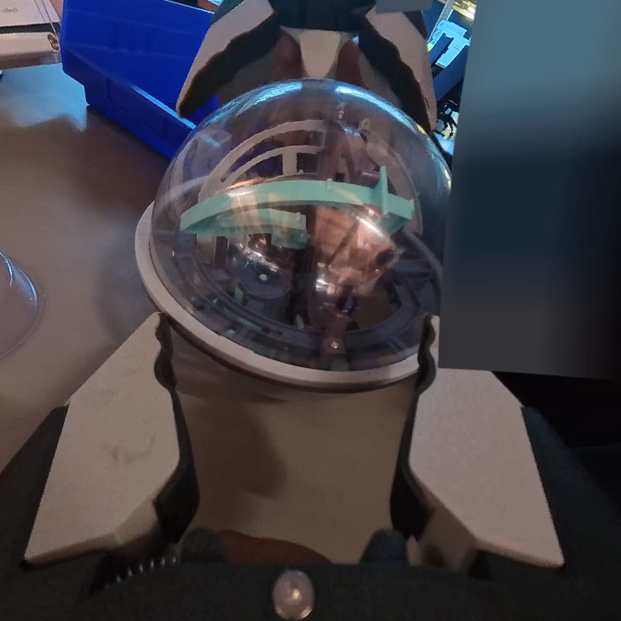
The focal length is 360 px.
Q1. depth from camera for the maze ball @ (x=293, y=235)
A1. Somewhere near 125 millimetres.

Q2. depth from camera for the spot at (x=358, y=73)
A2. Somewhere near 263 millimetres.

Q3. depth from camera for the spot at (x=4, y=315)
A3. Somewhere near 184 millimetres.

Q4. depth from camera for the spot at (x=80, y=313)
A4. Somewhere near 212 millimetres.

Q5. depth from camera for the spot at (x=425, y=42)
A5. Somewhere near 223 millimetres.

Q6. depth from camera for the spot at (x=573, y=467)
A6. Somewhere near 72 millimetres.

Q7. how far apart the spot at (x=573, y=467) and the maze ball @ (x=293, y=235)
A7. I get 98 millimetres.

